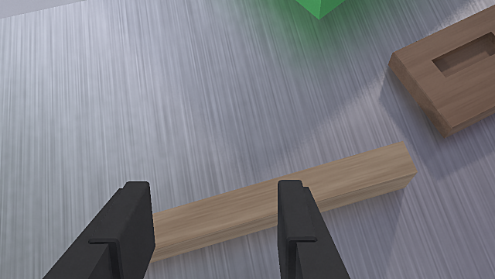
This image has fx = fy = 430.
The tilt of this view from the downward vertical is 25°.
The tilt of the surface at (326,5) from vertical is 0°.
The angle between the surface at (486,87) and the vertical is 90°.
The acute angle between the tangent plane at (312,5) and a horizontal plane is 90°.
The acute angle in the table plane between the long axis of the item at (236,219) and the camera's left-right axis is 15°.
